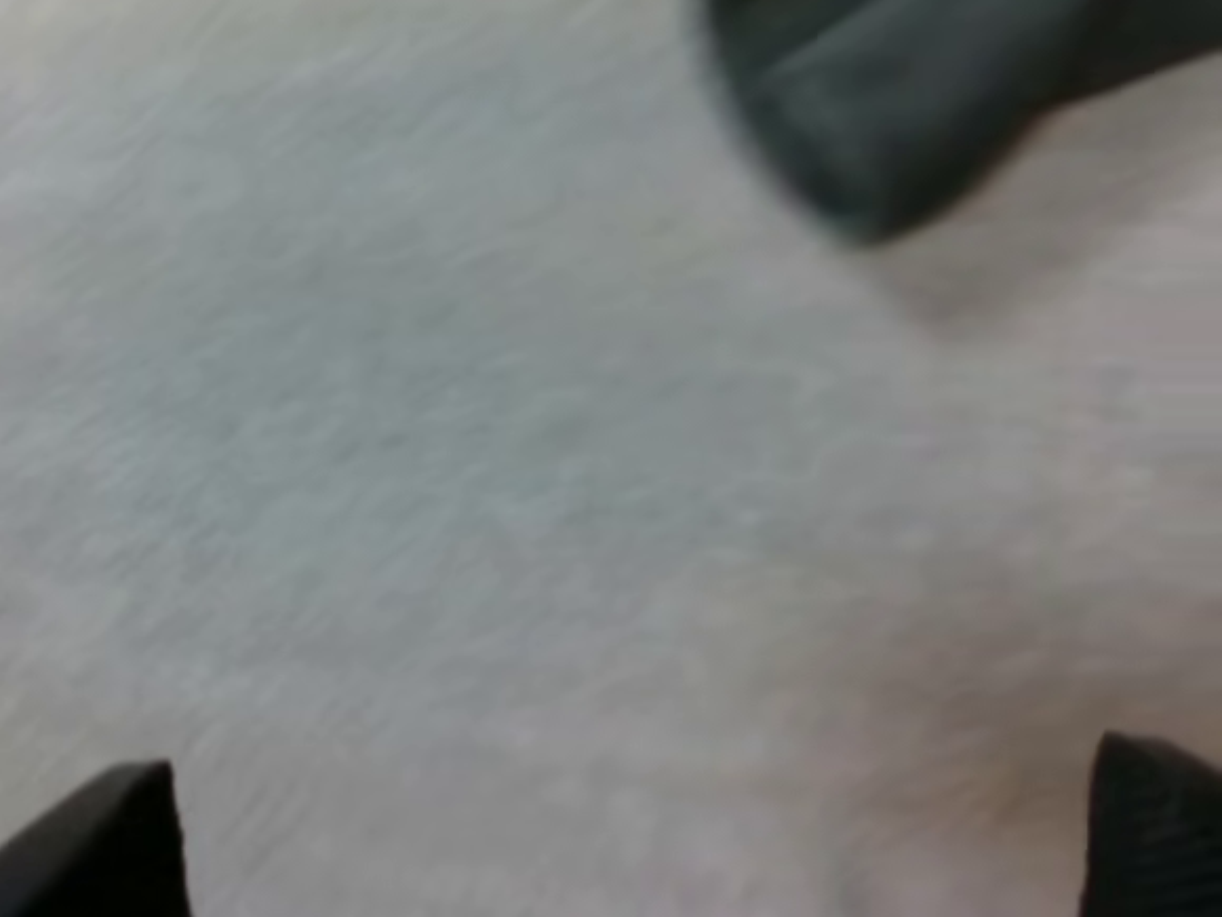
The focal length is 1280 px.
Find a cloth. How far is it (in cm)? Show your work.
Location: (896, 41)
Opposite edges: (725, 72), (1151, 72)
Apparent size = 1151 - 725 = 426 px
Real size ~ 11.1 cm
Distance = focal length * real size / apparent size = 1280 * 11.1 / 426 = 33.4 cm
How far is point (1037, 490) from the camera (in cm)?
31.7
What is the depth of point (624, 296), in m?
0.369
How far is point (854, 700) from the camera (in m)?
0.318
